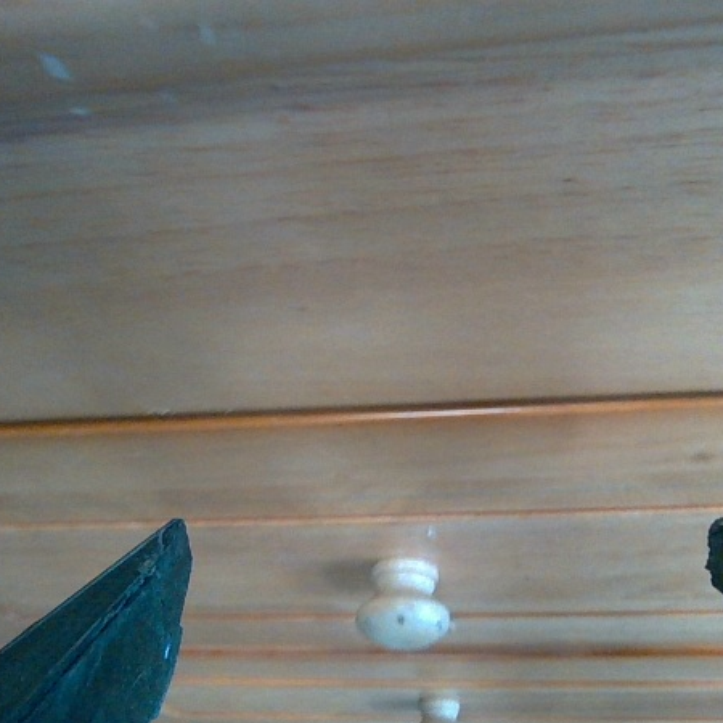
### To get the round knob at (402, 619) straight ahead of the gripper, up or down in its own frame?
down

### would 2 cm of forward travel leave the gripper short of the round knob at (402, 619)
yes

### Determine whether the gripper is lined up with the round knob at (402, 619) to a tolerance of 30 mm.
no

